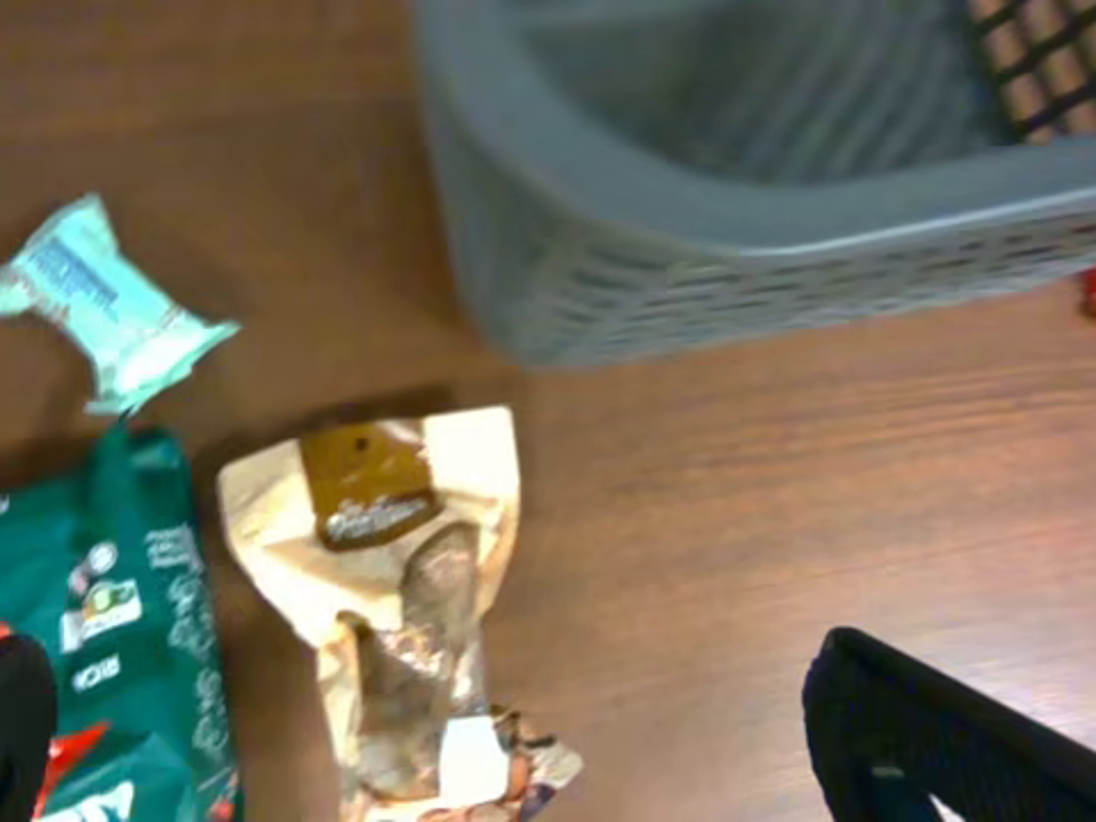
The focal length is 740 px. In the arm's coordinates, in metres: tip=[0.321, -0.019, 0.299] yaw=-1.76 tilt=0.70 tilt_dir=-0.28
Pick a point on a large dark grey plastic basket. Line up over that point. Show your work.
Large dark grey plastic basket: at (688, 126)
Where the gripper would land: (404, 616)
Gap right in the image ≈ 0.166 m
Gap up in the image ≈ 0.286 m
Image right, in the arm's axes = (cos(yaw), sin(yaw)) = (cos(-1.76), sin(-1.76)) = (-0.188, -0.982)
Image up, in the arm's axes = (-sin(yaw), cos(yaw)) = (0.982, -0.188)
Move = gap right × image right + gap up × image up = 0.166 × (-0.188, -0.982) + 0.286 × (0.982, -0.188) = (0.250, -0.217) m
New position = tip + move = (0.321, -0.019) + (0.250, -0.217) = (0.571, -0.236) m
Distance to move = √(0.250² + (-0.217)²) = 0.331 m
Already lined up (within 0.02 m)? 0.331 ≥ 0.02, so no
